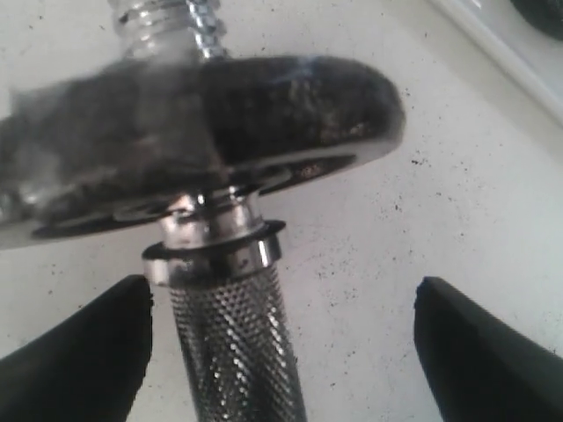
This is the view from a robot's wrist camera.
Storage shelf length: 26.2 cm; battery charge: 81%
**Can you tell me the distance from the gripper's fingers to the knurled bar seen at [238, 352]?**
~0.036 m

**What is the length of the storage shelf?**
26.2 cm

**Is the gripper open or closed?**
The gripper is open.

**gripper to the black disc seen at [265, 105] move?? left right up down fwd back**
left by 0.004 m, up by 0.063 m and back by 0.045 m

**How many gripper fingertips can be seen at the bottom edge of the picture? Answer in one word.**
Two

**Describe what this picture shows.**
A shiny metal bar with a textured grip and a threaded end passes through a thick black disc, on a pale speckled surface with part of a white object at the top right.

